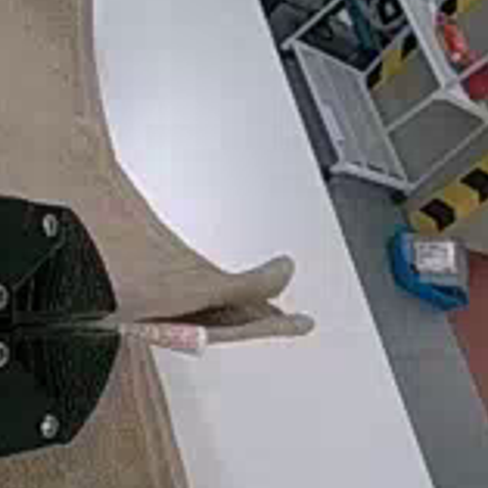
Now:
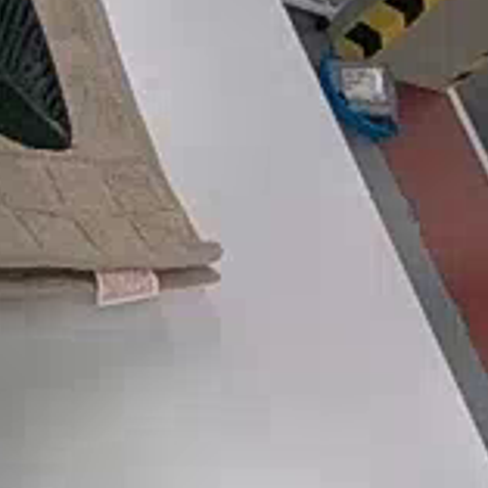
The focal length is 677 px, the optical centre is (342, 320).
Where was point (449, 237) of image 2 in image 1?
out of view
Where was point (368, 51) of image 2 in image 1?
[442, 224]
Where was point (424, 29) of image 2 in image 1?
out of view
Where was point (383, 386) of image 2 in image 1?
out of view
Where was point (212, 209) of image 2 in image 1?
out of view
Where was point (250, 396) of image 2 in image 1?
out of view
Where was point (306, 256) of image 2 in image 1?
out of view
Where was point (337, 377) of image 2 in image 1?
out of view
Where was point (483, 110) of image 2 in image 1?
out of view
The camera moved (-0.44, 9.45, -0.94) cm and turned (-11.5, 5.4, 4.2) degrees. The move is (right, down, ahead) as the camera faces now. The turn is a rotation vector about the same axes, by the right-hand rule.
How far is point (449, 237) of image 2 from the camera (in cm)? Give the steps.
In image 1: out of view, so can't triangulate
Estimated depth: about 249.9 cm
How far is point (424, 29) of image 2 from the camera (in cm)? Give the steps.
In image 1: out of view, so can't triangulate
Estimated depth: about 239.2 cm
